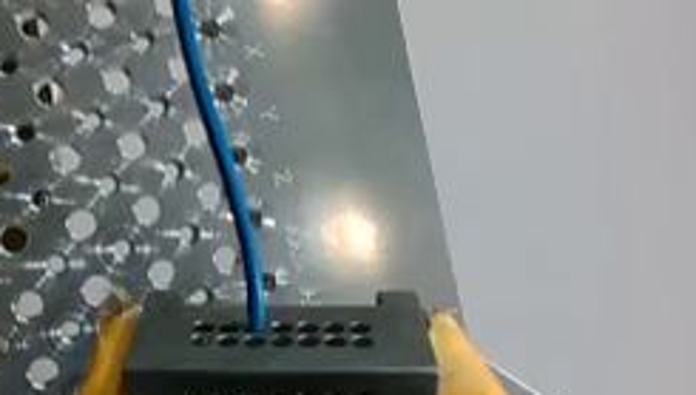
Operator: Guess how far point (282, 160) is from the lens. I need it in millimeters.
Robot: 264mm.
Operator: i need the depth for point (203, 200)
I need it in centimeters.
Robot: 25.5cm.
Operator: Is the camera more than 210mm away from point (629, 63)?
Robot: Yes.
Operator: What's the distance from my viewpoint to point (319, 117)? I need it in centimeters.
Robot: 26.8cm.
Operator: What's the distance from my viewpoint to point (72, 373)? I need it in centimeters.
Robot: 24.2cm.
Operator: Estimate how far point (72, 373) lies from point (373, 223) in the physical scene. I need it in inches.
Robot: 4.0in.
